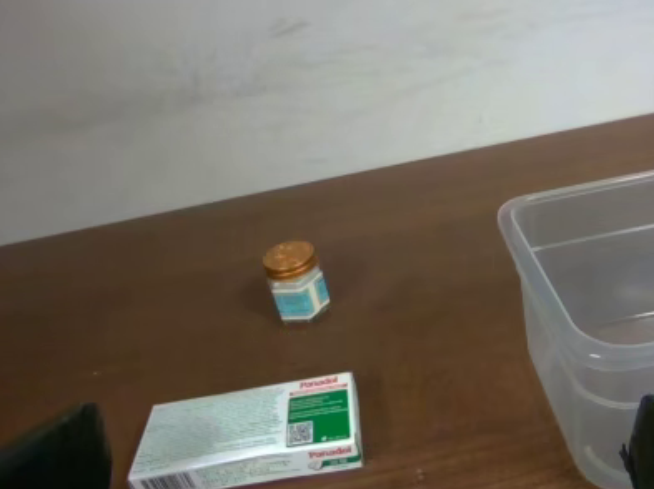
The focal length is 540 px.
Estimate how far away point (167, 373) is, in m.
0.389
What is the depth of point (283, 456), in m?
0.280
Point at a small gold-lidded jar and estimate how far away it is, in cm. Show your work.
Position in the image: (293, 270)
Edges: (283, 243), (309, 320)
Size in pixels = sqrt((309 - 283)^2 + (320 - 243)^2) = 81 px
Actual size ≈ 6.1 cm
Distance from the camera = focal length * actual size / size in pixels = 540 * 6.1 / 81 = 40.7 cm
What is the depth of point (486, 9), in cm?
55.9
